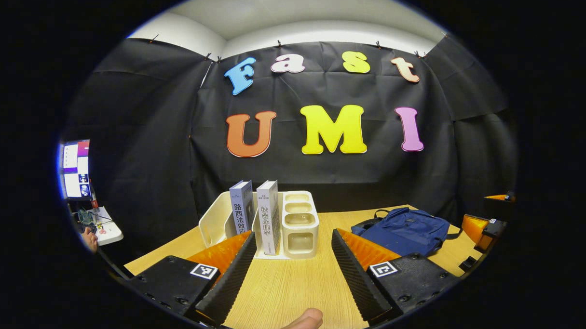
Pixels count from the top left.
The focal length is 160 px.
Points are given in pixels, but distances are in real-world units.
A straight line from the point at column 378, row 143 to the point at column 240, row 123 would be seventy-seven centimetres long.
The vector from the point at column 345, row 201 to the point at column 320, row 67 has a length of ninety-two centimetres.
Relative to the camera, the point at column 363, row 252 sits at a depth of nine centimetres.
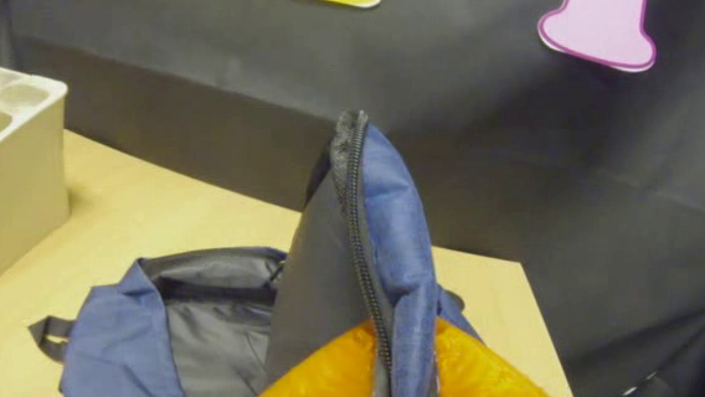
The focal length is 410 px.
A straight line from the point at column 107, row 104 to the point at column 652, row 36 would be ninety centimetres long.
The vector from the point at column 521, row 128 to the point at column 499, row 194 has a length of eleven centimetres.
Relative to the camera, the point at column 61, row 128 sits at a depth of forty centimetres.
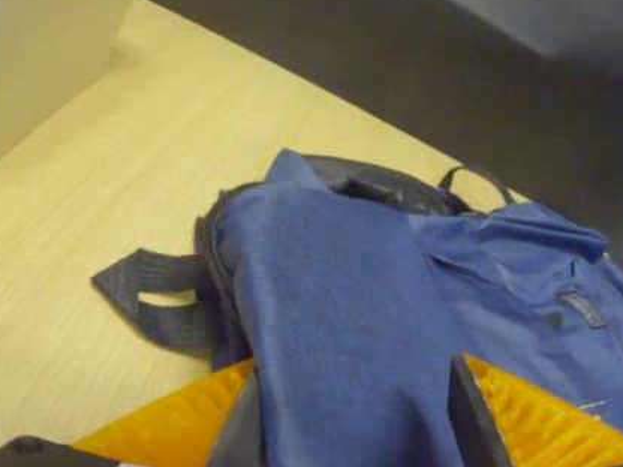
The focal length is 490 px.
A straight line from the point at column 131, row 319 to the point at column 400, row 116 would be forty-nine centimetres long.
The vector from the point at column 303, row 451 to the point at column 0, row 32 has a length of twenty-two centimetres.
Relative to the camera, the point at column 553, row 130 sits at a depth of fifty-six centimetres.
